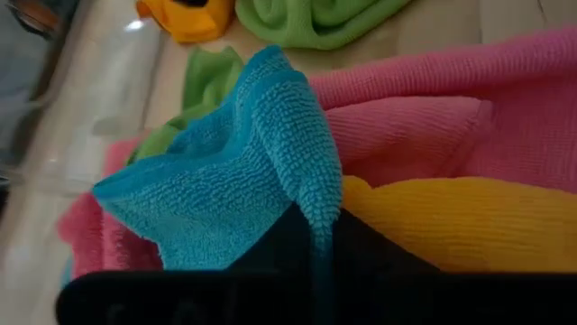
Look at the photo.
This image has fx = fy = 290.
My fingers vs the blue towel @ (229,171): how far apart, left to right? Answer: 1.3 in to the left
